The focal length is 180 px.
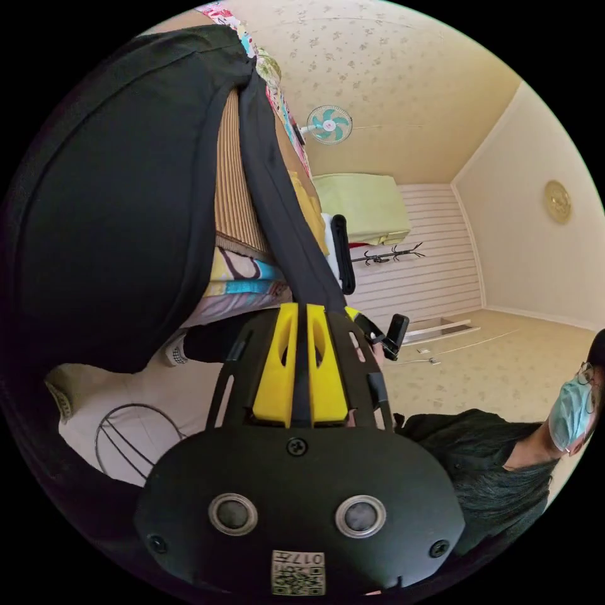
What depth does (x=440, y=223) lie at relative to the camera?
6.999ft

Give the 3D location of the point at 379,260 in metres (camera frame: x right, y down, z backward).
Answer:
(1.047, -0.688, -2.344)

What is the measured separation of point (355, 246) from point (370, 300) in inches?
32.47

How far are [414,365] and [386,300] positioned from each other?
4.433 feet

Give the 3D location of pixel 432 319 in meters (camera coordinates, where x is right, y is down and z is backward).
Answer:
(1.882, 0.158, -2.267)

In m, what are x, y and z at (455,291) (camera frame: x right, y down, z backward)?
(2.335, -0.276, -2.181)

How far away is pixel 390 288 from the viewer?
94.88 inches

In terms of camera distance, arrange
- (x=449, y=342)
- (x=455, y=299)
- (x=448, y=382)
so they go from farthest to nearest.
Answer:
(x=455, y=299), (x=449, y=342), (x=448, y=382)

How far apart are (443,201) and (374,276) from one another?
6.051ft

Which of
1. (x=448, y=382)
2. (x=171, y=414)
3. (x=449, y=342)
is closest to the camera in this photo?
(x=171, y=414)

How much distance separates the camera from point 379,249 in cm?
236.8

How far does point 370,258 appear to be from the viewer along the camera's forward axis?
2357 millimetres

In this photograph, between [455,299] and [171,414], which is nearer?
[171,414]

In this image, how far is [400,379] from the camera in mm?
1140

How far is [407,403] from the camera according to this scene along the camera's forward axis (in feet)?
2.827

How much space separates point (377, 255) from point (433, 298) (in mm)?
1089

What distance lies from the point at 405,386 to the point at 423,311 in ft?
5.733

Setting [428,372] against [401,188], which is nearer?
[428,372]

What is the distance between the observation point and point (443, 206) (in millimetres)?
2083

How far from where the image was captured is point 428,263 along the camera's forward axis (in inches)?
88.13

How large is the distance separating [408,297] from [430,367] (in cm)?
146.7

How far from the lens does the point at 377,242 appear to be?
2331 mm

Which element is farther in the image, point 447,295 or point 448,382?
point 447,295
